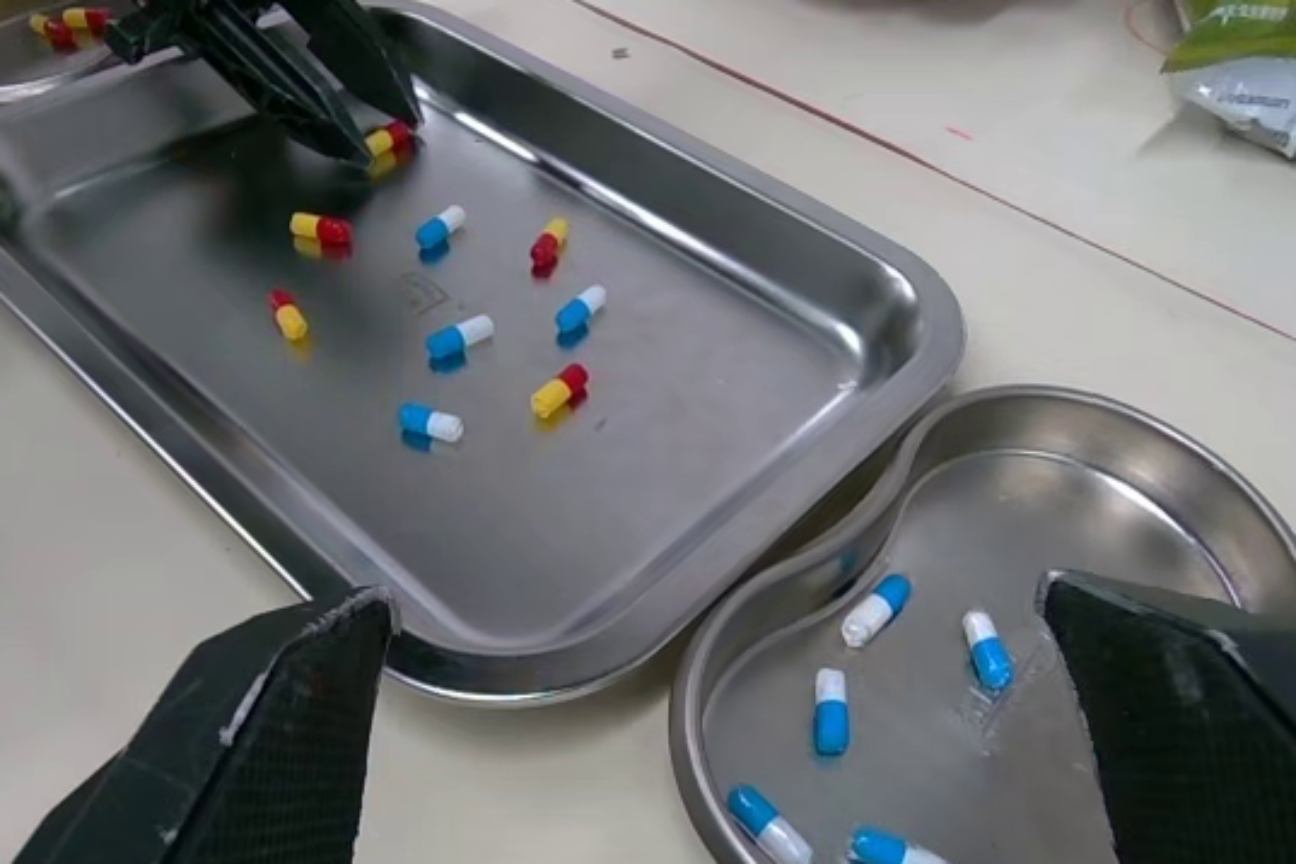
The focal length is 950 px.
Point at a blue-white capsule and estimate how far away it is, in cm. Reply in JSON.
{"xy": [993, 662], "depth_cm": 22.3}
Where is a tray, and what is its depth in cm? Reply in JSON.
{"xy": [766, 343], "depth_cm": 30.1}
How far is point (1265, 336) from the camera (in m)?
0.310
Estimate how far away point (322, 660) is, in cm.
8.1
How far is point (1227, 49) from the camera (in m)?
0.343
